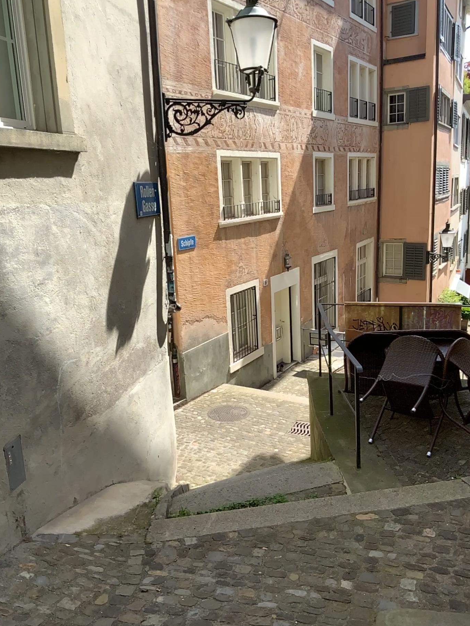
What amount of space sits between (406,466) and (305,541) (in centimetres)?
143

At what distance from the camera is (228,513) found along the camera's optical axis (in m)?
3.82

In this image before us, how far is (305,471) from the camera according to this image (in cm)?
439

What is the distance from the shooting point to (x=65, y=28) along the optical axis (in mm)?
3668

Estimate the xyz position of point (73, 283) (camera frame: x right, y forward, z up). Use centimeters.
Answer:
(-113, 385, 21)

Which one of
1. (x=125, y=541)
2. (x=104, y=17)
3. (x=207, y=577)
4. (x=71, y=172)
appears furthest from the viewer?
(x=104, y=17)

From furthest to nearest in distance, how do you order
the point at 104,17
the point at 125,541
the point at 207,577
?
1. the point at 104,17
2. the point at 125,541
3. the point at 207,577

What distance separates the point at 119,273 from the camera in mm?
4556

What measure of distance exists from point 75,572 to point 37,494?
65 cm

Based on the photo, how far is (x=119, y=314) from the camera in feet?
15.1

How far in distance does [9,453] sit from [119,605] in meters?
1.09

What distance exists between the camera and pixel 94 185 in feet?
13.3

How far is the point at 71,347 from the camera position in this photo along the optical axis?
3.85m

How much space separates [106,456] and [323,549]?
6.49ft

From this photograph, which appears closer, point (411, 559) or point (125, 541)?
point (411, 559)

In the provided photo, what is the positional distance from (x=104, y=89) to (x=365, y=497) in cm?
359

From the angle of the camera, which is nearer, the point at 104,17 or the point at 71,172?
the point at 71,172

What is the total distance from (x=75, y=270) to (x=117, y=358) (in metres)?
0.98

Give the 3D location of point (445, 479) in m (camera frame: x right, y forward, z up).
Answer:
(1.56, 4.07, -1.23)

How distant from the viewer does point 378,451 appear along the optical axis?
15.8ft

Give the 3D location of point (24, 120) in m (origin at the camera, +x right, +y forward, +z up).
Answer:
(-1.34, 3.48, 1.22)

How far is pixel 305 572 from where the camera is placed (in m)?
3.00
